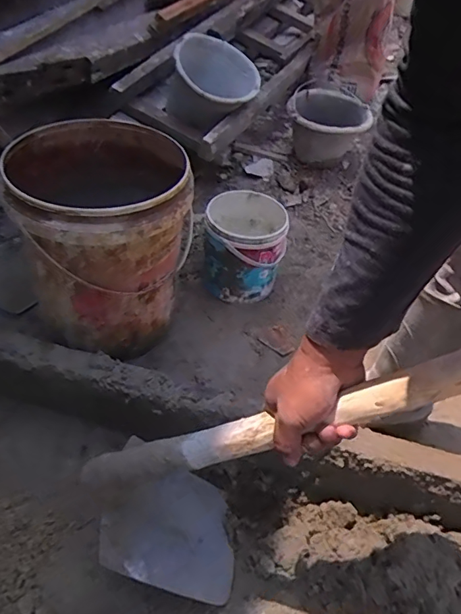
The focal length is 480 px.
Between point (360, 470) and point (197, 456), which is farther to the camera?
point (360, 470)

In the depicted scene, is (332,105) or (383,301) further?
(332,105)

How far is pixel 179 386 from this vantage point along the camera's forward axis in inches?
29.66

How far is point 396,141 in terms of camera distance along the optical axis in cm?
34.2

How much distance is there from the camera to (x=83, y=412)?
82.8cm

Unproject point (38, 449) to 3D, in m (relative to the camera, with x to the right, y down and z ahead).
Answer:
(-0.325, 0.241, 0.815)

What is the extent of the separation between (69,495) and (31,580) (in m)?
0.120

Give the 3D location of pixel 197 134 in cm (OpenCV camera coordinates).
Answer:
(-8.7, -45.2, 124.1)

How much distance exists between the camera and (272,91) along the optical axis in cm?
150.3

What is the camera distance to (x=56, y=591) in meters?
0.676

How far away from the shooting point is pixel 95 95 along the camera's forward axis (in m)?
1.304

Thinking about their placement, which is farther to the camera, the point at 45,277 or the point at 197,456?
the point at 45,277

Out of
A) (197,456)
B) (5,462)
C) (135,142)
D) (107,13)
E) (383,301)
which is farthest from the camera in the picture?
(107,13)

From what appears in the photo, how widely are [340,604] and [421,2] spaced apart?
2.320 ft

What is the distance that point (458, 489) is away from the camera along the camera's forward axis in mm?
686

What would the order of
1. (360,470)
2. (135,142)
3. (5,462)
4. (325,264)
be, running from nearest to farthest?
(360,470)
(5,462)
(135,142)
(325,264)

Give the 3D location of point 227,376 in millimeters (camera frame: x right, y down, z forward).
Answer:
(-6, 132, 923)

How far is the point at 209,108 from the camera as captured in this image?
1.287 meters

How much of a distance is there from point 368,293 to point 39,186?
0.662 m

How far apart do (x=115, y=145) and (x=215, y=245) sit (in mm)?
269

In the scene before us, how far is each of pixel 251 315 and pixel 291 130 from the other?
2.845ft

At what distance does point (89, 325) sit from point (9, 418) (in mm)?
219

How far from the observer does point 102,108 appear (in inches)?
52.49
